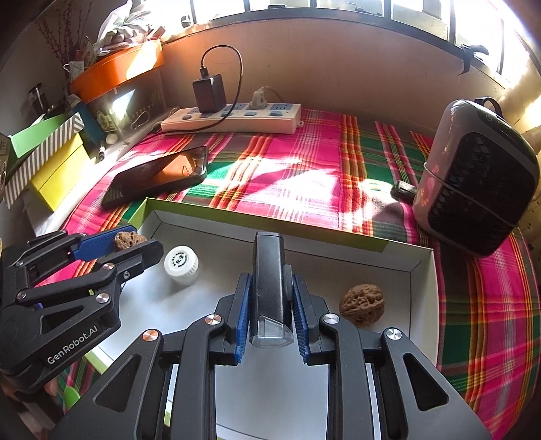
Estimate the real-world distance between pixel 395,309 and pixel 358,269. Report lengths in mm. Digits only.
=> 44
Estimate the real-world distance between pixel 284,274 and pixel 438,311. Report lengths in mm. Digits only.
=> 99
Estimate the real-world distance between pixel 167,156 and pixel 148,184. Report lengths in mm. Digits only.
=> 62
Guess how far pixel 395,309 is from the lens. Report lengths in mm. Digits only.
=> 124
